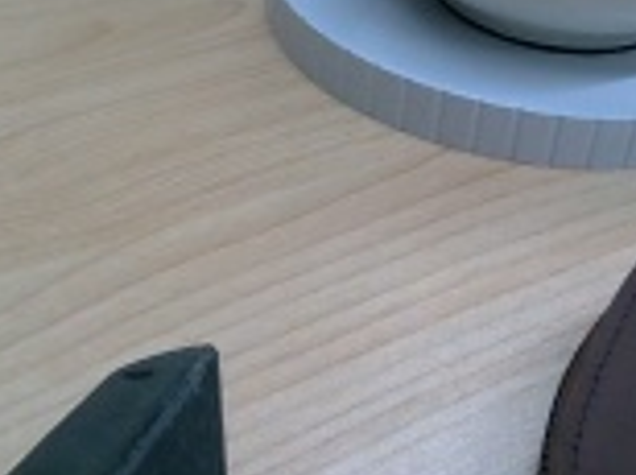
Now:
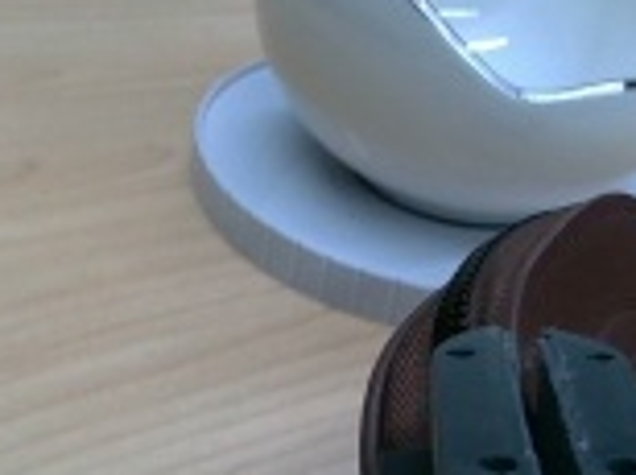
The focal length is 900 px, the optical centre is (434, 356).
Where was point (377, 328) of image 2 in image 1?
[502, 165]
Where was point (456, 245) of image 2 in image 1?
[567, 72]
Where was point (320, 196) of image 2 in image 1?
[417, 32]
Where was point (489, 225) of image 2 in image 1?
[599, 50]
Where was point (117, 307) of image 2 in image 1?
[227, 162]
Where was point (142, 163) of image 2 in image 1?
[216, 17]
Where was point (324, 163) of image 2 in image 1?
out of view
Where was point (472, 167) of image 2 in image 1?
out of view
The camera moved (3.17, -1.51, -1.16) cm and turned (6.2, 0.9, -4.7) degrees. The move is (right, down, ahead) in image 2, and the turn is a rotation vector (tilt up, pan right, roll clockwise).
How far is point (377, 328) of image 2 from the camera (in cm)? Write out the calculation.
Same point in image 1: (502, 165)
Lens distortion: small
Corrected for the turn = (502, 165) rotated by (-6.2, -0.9, 4.7) degrees = (498, 270)
Shift in x = 498 - 377 = 121 px
Pixels from centre = 498 - 434 = 64 px
Depth = (focal length * move right - pixels from centre * move ahead) / shift = (900 * 3.17 - 64 * (-1.16)) / 121 = (2853 - (-74.24)) / 121 = 2927.24 / 121 = 24.2 cm
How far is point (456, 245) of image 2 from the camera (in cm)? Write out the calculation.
Same point in image 1: (567, 72)
Lens distortion: small
Corrected for the turn = (567, 72) rotated by (-6.2, -0.9, 4.7) degrees = (567, 187)
Shift in x = 567 - 456 = 111 px
Pixels from centre = 567 - 434 = 133 px
Depth = (focal length * move right - pixels from centre * move ahead) / shift = (900 * 3.17 - 133 * (-1.16)) / 111 = (2853 - (-154.28)) / 111 = 3007.28 / 111 = 27.1 cm
